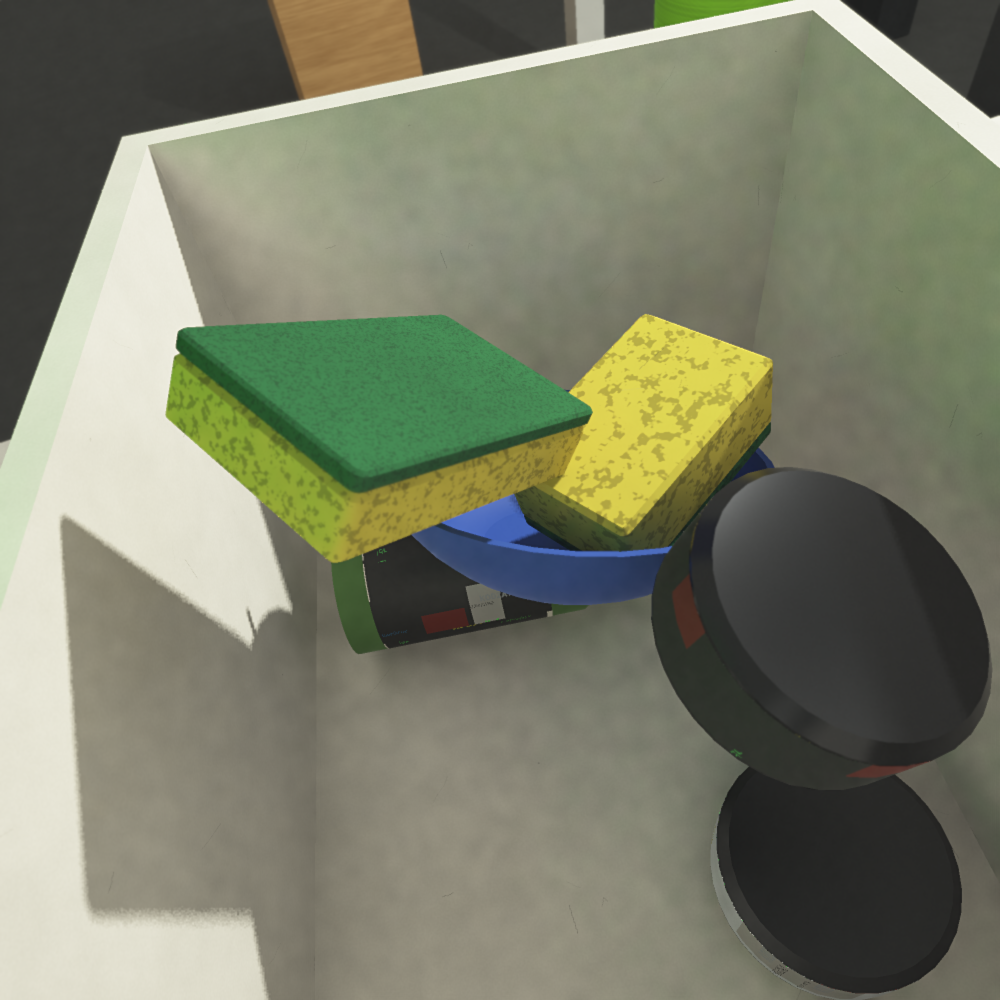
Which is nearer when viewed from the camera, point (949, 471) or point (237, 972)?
point (237, 972)

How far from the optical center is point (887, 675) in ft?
0.60

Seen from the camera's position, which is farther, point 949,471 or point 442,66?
point 442,66

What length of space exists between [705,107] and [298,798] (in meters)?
0.35

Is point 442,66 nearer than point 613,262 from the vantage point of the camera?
No

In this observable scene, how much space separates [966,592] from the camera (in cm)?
20.2

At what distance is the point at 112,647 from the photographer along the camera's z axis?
205mm

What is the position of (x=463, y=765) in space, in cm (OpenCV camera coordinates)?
(-1.7, 12.4, 34.9)

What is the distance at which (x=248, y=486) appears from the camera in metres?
0.18

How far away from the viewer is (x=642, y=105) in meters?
0.32

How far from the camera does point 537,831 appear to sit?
1.071ft

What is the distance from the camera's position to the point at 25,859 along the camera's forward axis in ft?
0.51

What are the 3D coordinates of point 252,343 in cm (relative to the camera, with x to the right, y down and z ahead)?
(-6.4, -4.1, 19.3)

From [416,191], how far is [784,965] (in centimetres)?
33.9

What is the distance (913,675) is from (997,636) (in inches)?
4.28

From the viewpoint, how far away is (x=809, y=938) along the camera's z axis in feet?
0.85

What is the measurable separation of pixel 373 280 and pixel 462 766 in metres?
0.24
